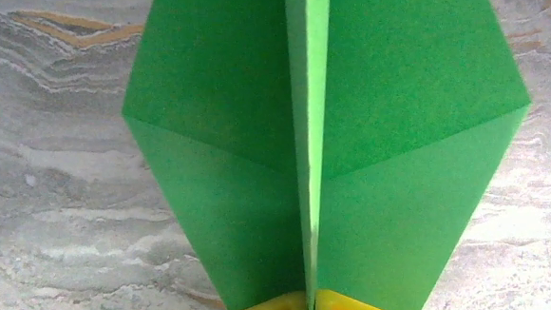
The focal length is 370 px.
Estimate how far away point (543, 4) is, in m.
0.110
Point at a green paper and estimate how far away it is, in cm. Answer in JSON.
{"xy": [382, 87], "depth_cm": 7.1}
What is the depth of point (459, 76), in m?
0.071
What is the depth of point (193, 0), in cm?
7.3
